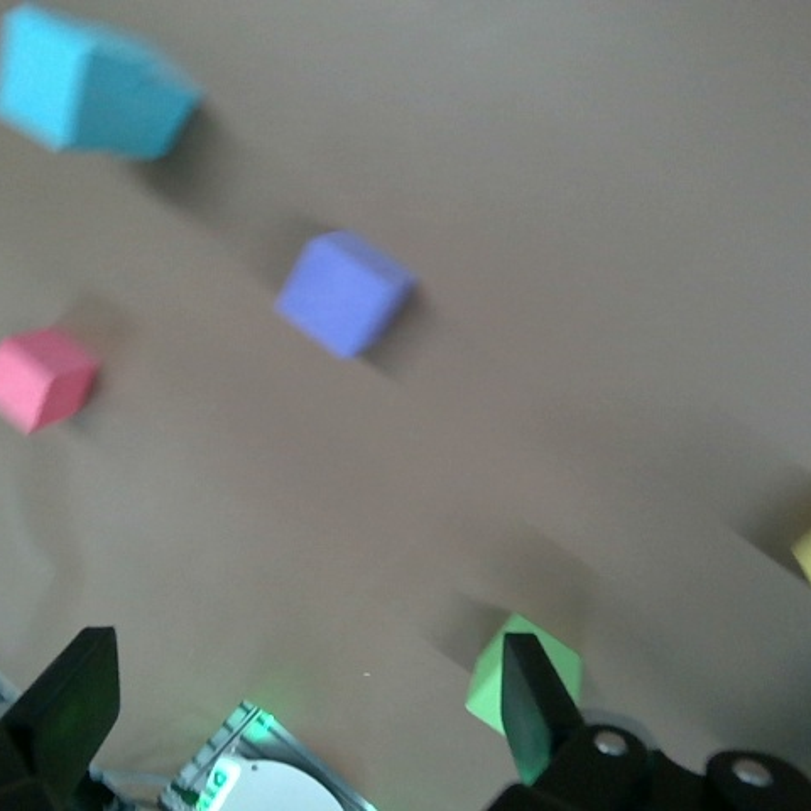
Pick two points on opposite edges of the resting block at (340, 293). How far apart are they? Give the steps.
Actual size ~ 7.8 cm
Edges: (311, 336), (373, 247)
Apparent size = sqrt((373 - 311)**2 + (336 - 247)**2) = 108 px
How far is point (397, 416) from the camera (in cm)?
51.3
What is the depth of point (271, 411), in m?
0.551
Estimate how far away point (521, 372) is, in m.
0.470
